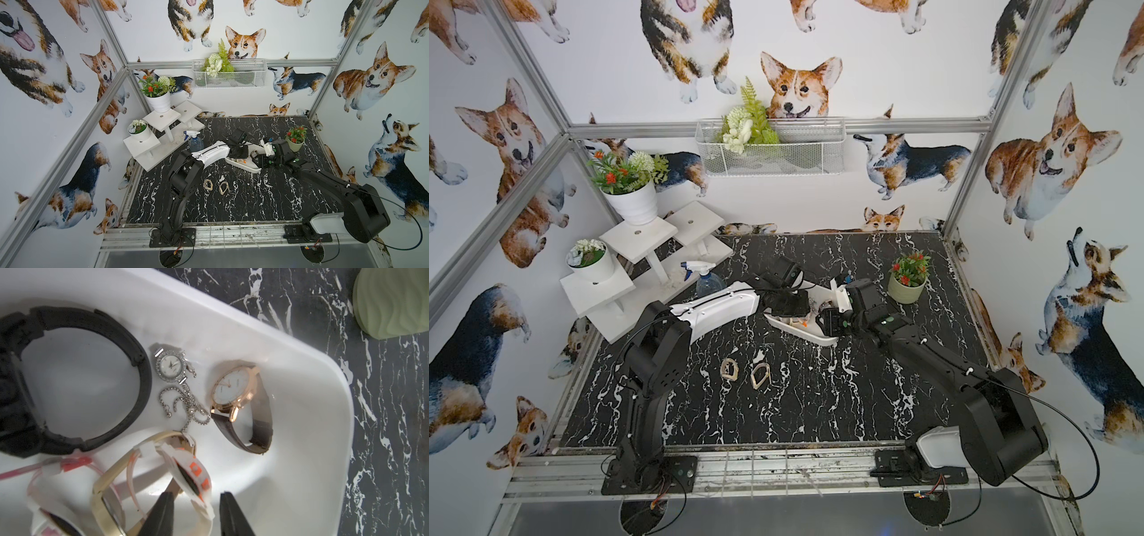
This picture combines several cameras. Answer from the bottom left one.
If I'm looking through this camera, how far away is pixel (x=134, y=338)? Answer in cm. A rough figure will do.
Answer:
11 centimetres
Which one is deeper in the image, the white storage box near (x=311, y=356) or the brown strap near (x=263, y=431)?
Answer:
The brown strap
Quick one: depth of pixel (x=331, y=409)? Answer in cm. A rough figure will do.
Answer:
15 centimetres
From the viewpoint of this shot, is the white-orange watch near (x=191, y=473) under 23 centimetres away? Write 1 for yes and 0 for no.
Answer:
1
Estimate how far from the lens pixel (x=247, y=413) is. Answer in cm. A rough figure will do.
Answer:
18 centimetres
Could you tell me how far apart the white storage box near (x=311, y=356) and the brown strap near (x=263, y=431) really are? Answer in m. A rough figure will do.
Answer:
0.07 metres
